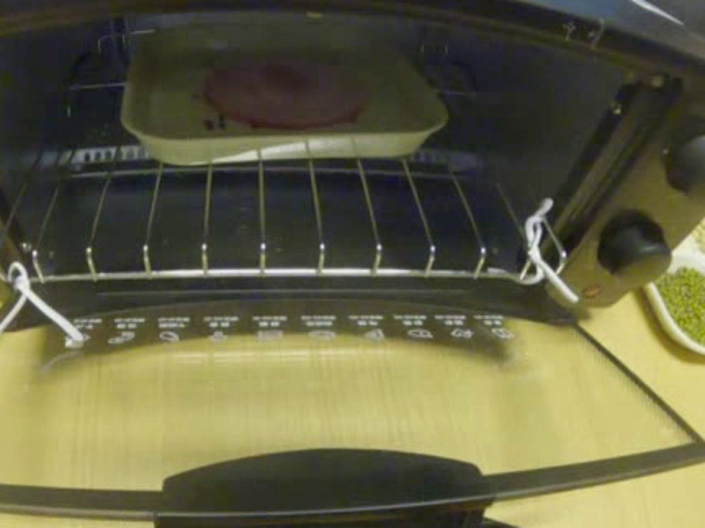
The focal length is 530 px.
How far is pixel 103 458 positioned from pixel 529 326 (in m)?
0.235

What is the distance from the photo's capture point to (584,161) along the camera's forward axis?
7.95 inches

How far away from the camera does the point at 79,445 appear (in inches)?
7.81

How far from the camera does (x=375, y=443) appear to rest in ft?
0.733

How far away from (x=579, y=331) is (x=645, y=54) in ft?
0.633

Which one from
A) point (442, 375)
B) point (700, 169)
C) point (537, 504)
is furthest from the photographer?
point (442, 375)

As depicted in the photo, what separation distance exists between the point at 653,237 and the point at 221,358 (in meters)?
0.217

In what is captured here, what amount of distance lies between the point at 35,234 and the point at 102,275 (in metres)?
0.042

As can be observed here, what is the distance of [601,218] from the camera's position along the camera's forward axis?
0.714 ft

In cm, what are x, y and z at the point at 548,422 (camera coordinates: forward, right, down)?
(24.1, 10.2, 8.7)

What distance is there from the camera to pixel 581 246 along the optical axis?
23.2 cm

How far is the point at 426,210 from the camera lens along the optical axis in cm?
30.6

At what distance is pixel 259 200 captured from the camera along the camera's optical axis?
0.963ft

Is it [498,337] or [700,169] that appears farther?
[498,337]

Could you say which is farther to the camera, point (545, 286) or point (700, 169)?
point (545, 286)

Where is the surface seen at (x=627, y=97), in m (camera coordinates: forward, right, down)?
(0.170, 0.104, -0.075)

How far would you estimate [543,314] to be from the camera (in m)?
0.283
